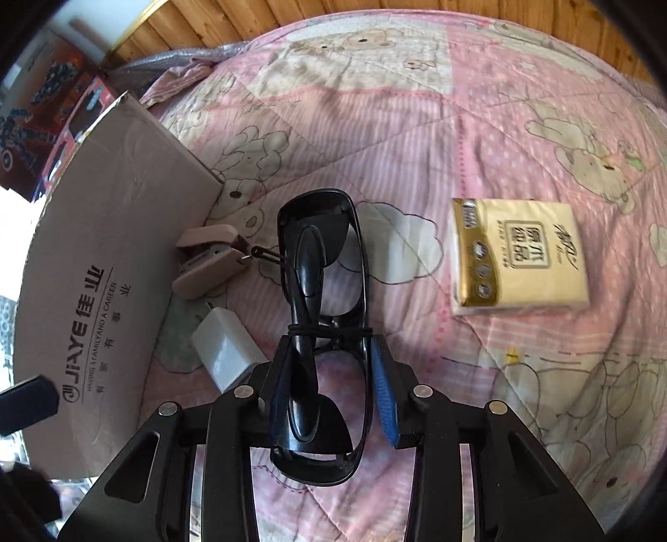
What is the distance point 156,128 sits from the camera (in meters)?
0.118

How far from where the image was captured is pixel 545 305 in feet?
0.277

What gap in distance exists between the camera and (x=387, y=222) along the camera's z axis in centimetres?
14.1

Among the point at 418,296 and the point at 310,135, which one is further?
the point at 310,135

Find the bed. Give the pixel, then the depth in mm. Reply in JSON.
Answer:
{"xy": [417, 124], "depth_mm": 156}

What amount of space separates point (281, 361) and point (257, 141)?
193 millimetres

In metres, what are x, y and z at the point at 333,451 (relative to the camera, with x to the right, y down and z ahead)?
(0.002, 0.075, 0.091)

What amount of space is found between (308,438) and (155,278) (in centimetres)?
15.2

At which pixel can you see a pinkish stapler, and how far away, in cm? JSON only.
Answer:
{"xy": [208, 262], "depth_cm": 14.7}

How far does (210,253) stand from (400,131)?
156 millimetres

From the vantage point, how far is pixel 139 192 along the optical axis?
4.94 inches

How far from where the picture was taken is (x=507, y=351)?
10.1cm

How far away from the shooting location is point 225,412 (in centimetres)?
6.6

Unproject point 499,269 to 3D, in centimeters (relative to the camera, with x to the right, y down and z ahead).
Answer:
(7.2, -0.3, 9.3)

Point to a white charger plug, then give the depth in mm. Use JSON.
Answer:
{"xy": [227, 350], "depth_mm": 127}

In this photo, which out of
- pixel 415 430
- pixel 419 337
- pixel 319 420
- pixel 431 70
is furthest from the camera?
pixel 431 70

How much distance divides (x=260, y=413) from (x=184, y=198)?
0.161 meters

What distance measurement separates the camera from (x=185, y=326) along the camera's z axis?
16.4cm

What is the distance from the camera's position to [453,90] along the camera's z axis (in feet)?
0.518

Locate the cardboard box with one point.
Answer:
(104, 249)

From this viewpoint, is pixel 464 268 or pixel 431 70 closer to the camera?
pixel 464 268

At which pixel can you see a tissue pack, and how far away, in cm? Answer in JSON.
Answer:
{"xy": [520, 254], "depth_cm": 9.0}
